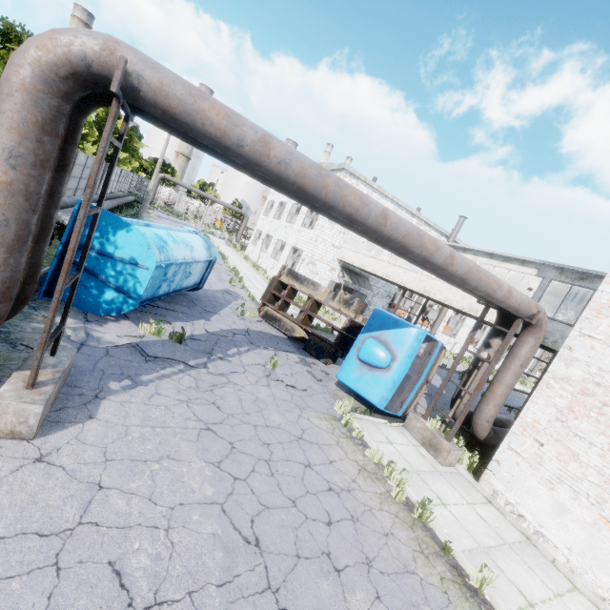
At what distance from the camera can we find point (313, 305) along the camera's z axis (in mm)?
13852

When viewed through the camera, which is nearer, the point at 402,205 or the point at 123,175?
the point at 402,205

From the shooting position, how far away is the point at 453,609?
470 cm

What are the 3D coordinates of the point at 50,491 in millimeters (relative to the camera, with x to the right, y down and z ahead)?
(-3208, 2345, 3838)

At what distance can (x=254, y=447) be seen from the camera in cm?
621

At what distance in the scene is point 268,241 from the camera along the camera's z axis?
4241cm

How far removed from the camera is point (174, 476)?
15.8ft

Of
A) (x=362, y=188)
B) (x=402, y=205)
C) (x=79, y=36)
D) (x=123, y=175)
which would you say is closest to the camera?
(x=79, y=36)

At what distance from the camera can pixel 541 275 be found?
1255 centimetres

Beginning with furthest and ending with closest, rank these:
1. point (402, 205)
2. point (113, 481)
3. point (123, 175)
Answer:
point (123, 175), point (402, 205), point (113, 481)

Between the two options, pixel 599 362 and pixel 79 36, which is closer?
pixel 79 36

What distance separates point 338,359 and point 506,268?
28.5ft

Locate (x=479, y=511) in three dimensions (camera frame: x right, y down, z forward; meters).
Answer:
(4.32, 5.10, 7.54)

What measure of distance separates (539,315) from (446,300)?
299 inches

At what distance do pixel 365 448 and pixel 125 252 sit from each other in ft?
27.1

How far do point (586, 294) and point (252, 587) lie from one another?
17.4 meters

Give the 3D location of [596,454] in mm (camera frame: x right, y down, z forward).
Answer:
(6571, 3366, 6883)

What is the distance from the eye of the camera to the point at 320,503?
556 cm

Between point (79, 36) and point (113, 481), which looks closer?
point (79, 36)

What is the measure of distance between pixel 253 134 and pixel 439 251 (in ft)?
13.9

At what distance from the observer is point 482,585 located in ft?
16.9

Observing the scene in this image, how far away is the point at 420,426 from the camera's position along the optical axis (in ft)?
32.2

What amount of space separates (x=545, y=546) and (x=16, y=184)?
1194 centimetres
